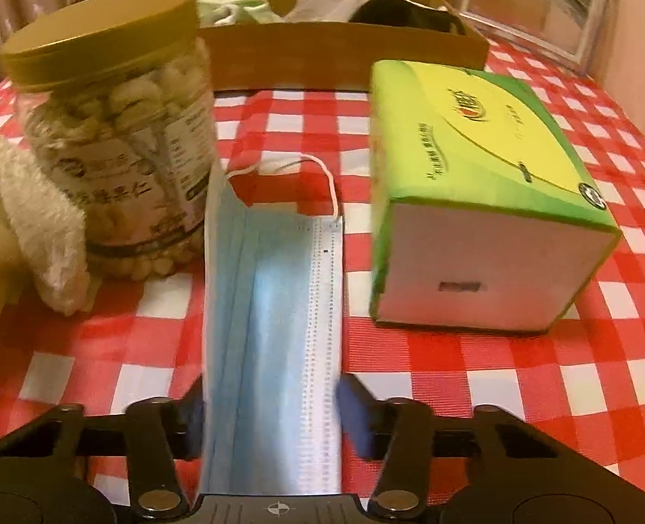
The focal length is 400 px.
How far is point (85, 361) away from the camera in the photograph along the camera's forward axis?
167 millimetres

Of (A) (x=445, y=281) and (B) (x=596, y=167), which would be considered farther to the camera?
(B) (x=596, y=167)

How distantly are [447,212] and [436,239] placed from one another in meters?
0.013

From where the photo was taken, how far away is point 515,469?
61 mm

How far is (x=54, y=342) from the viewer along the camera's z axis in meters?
0.172

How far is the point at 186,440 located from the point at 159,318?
0.365 ft

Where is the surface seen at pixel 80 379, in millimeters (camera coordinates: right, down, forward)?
(-113, 55, 161)

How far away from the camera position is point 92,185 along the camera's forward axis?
152 millimetres

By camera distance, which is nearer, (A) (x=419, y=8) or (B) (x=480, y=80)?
(B) (x=480, y=80)

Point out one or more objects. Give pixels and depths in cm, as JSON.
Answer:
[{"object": "checked tablecloth", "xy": [523, 399], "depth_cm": 16.5}, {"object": "checked table", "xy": [550, 372], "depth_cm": 17.3}, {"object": "face mask", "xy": [273, 301], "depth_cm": 19.0}, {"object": "cardboard box", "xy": [333, 51], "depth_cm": 30.8}, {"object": "tissue pack", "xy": [486, 193], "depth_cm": 12.8}, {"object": "nut jar", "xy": [121, 154], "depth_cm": 14.7}]

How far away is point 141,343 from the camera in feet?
0.580

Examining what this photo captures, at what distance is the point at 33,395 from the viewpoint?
5.97 inches

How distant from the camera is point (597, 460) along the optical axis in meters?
0.142

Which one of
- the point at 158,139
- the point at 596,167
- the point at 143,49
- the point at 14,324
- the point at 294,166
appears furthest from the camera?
the point at 596,167

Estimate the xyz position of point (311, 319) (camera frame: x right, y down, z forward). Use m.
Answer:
(-0.005, 0.026, 0.185)

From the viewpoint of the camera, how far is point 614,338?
0.187 meters

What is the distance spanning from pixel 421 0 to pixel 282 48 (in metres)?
0.266
